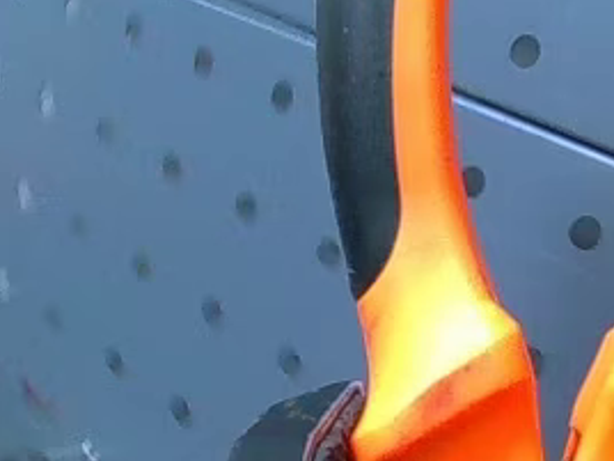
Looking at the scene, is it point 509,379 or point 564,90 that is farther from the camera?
point 564,90

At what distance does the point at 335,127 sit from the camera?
0.086 meters

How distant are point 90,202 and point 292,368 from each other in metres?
0.070

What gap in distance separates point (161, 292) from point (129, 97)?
0.045m

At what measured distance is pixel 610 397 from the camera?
0.264ft

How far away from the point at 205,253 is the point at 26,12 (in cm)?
8.5

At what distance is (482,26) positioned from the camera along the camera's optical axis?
160mm

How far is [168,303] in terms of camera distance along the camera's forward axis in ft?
0.673

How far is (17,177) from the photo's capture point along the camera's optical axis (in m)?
0.241

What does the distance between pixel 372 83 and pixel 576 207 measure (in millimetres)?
75

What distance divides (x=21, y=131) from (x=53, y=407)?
68 mm

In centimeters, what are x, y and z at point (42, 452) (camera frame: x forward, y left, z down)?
(23.2, 6.5, 5.6)

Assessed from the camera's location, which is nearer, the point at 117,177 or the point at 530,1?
the point at 530,1

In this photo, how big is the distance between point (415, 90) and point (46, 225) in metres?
0.167

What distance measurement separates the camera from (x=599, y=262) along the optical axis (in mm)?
143

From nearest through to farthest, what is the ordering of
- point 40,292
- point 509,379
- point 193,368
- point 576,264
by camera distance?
point 509,379 < point 576,264 < point 193,368 < point 40,292

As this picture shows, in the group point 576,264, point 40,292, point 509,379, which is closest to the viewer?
point 509,379

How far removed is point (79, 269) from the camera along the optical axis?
0.737 feet

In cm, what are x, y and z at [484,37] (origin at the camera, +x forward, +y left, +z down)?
(16.0, -3.1, -3.3)

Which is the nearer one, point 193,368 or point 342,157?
point 342,157

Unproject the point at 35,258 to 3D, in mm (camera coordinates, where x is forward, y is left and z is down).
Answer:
(236, 65, 8)

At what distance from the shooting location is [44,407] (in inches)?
9.14

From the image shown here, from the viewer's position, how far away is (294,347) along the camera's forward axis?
18.2cm
